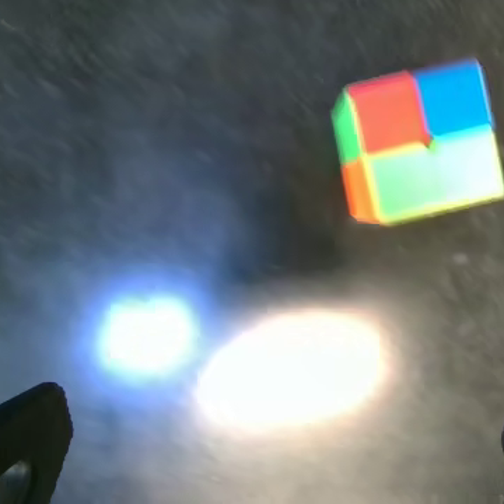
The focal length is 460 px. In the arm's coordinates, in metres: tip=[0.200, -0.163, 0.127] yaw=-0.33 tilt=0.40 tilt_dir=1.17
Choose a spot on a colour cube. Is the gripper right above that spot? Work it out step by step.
Colour cube: at (412, 116)
Spot straight below the gripper: (282, 296)
Error right in the image ≈ 0.046 m
Error up in the image ≈ 0.077 m
Image right, in the arm's axes = (cos(yaw), sin(yaw)) = (cos(-0.33), sin(-0.33)) = (0.946, -0.324)
Image up, in the arm's axes = (-sin(yaw), cos(yaw)) = (0.324, 0.946)
Move = error right × image right + error up × image up = 0.046 × (0.946, -0.324) + 0.077 × (0.324, 0.946) = (0.068, 0.058) m
New position = tip + move = (0.200, -0.163) + (0.068, 0.058) = (0.268, -0.105) m
Length of the move = √(0.068² + 0.058²) = 0.089 m
Lined up (within 0.02 m)? 0.089 ≥ 0.02, so no
